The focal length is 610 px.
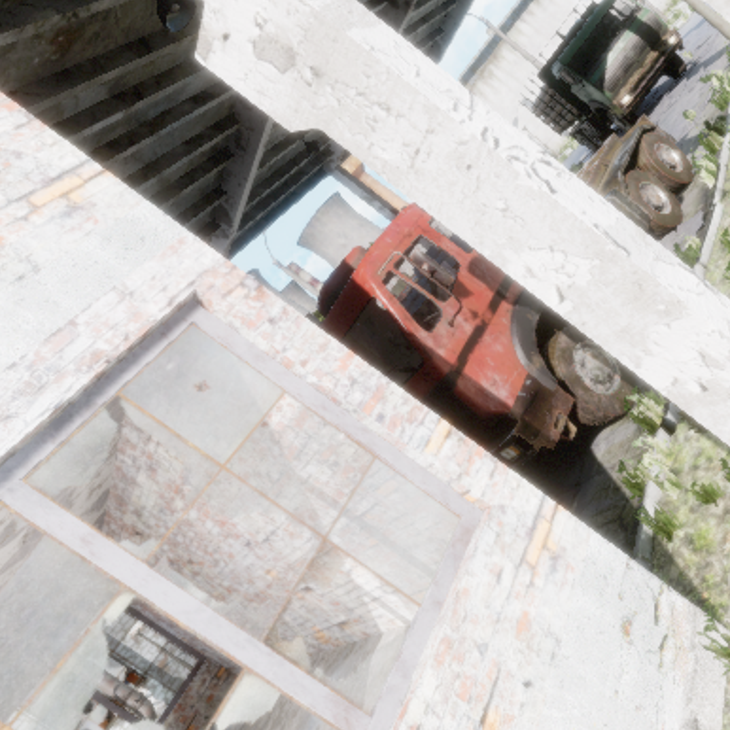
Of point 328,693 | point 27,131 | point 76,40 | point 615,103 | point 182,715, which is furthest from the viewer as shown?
point 615,103

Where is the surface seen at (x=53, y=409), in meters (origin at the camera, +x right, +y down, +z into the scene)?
(-1.43, 0.18, 3.18)

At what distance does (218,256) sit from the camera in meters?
3.85

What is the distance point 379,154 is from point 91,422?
3.18 metres

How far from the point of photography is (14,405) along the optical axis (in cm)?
313

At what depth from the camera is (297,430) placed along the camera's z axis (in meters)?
4.31

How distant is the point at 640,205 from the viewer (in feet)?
30.6

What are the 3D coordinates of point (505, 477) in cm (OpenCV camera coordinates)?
(92, 71, 387)

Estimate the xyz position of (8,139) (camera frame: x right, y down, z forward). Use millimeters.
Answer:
(-2000, -1318, 3714)

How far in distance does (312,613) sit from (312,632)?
0.70 meters

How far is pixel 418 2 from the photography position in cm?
1830

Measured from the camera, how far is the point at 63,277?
347 cm

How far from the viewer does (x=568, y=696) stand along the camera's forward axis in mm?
3399

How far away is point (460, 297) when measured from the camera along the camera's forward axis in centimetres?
680

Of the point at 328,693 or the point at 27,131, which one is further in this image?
the point at 27,131

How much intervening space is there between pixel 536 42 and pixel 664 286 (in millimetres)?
39937

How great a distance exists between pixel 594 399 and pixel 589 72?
1544 centimetres

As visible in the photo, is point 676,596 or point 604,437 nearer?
point 676,596

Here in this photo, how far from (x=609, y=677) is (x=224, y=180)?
45.5 feet

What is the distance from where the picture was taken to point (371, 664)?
6220 mm

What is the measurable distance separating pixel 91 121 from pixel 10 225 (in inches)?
264

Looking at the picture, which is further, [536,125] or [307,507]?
[536,125]

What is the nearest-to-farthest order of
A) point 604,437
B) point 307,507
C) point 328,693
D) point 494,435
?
point 328,693
point 307,507
point 494,435
point 604,437
